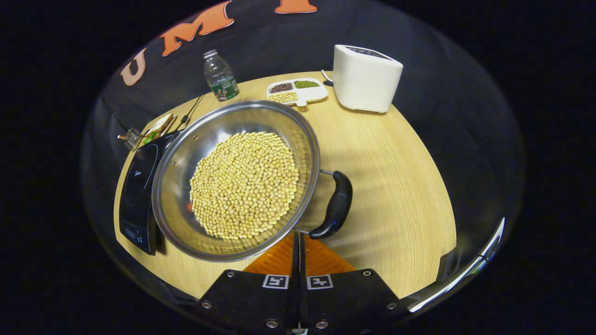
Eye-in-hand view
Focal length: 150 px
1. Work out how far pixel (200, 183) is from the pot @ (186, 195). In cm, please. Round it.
~4 centimeters
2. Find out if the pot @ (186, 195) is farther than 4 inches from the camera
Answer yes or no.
Yes
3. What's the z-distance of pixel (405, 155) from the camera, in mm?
It's about 224 millimeters away.
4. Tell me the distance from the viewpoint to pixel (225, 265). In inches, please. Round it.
Depth: 6 inches.
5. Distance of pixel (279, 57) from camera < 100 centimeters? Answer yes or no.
Yes
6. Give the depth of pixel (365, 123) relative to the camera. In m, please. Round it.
I'd estimate 0.27 meters.
